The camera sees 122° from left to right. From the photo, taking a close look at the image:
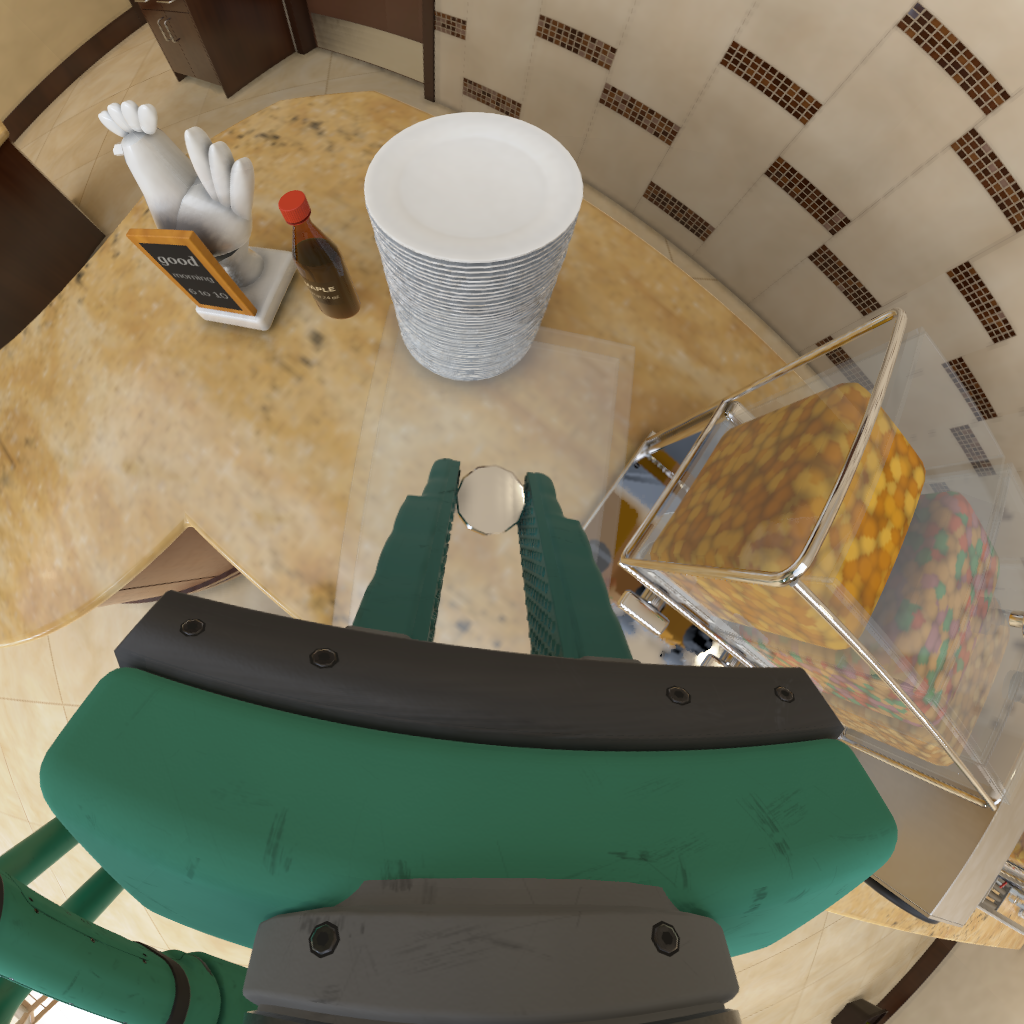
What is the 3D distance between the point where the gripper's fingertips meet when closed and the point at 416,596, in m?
0.106

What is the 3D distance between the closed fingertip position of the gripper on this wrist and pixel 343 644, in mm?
140

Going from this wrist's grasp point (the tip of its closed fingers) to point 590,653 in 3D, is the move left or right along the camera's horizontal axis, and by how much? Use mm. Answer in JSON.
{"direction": "right", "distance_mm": 26}

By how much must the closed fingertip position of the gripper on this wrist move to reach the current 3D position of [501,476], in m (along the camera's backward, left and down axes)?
(0.021, -0.006, -0.005)

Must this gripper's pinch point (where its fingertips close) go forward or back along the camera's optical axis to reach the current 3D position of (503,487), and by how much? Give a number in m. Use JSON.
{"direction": "back", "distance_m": 0.021}

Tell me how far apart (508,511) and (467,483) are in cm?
1.9

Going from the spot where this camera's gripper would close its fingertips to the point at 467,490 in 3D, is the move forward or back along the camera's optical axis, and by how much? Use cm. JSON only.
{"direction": "back", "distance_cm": 2.3}

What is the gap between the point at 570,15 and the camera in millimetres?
932

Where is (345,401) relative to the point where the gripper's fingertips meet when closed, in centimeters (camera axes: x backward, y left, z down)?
(-46.5, 23.8, -15.6)

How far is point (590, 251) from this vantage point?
732 millimetres

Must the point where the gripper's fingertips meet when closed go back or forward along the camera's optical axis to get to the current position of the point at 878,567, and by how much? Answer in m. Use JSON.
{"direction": "forward", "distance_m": 0.058}

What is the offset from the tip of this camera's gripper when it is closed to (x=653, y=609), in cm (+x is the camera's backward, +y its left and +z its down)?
(-29.2, -16.4, 11.5)

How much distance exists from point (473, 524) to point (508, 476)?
0.023 meters

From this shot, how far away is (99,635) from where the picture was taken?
134.8cm

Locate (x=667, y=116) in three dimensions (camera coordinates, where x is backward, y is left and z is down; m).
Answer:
(-1.146, -0.512, -1.302)

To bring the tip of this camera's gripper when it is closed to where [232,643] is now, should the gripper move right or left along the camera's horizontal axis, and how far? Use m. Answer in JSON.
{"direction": "left", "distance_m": 0.035}

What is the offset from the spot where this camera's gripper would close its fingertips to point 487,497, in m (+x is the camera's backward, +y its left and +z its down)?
(0.022, 0.000, 0.003)

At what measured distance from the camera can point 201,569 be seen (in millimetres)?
1078

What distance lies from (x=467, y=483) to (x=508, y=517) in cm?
2.1

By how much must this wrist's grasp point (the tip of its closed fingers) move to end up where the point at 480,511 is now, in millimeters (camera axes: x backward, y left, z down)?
(22, 2, 9)
